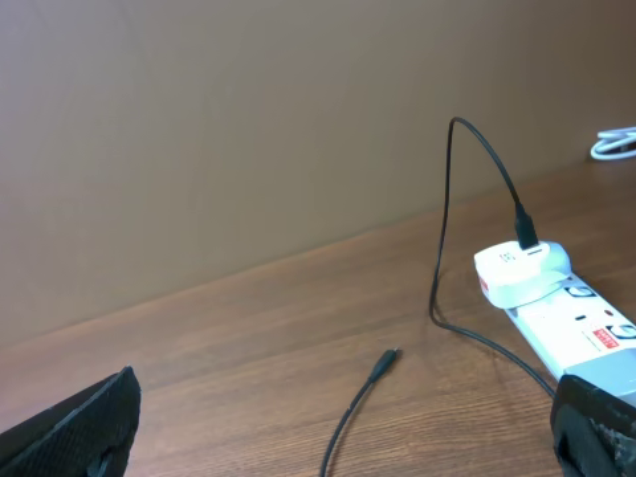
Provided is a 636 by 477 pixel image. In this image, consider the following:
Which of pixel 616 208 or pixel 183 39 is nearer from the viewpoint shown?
pixel 616 208

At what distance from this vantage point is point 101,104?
572 millimetres

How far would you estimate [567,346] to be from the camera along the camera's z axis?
0.28m

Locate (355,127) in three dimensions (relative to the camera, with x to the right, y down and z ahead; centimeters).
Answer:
(5.1, -14.6, 56.7)

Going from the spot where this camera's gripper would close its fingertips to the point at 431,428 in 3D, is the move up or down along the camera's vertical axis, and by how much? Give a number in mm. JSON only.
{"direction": "down", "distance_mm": 100}

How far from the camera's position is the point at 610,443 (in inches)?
2.81

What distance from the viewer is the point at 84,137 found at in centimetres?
59.3

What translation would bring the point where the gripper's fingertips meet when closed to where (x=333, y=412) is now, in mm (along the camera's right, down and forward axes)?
(7, 106, 251)

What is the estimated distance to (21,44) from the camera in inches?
21.50

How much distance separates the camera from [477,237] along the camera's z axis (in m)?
0.50

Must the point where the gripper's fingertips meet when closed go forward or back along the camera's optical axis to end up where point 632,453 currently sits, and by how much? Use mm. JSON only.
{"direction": "back", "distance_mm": 29}

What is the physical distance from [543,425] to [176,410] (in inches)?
12.86

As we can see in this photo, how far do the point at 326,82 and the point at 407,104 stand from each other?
0.353 ft

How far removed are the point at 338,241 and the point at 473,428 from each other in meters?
0.38

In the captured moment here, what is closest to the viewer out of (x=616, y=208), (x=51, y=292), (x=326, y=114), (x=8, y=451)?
(x=8, y=451)

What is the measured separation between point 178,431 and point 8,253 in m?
0.47

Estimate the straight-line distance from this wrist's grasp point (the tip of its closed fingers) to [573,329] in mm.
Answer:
267

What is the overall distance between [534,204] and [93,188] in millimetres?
595

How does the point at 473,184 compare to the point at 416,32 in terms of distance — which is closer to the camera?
the point at 416,32

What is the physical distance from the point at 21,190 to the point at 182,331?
1.031 ft

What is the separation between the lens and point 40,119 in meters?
0.58

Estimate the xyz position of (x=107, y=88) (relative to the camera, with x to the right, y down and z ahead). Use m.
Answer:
(-0.267, -0.192, 0.563)

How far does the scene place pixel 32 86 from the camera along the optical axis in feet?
1.86

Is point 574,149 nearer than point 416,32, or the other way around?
point 416,32

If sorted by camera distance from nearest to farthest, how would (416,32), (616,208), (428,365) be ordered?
(428,365) → (616,208) → (416,32)

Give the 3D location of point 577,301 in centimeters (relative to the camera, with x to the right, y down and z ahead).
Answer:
(19.9, 4.8, 31.6)

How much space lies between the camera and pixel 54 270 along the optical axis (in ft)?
2.25
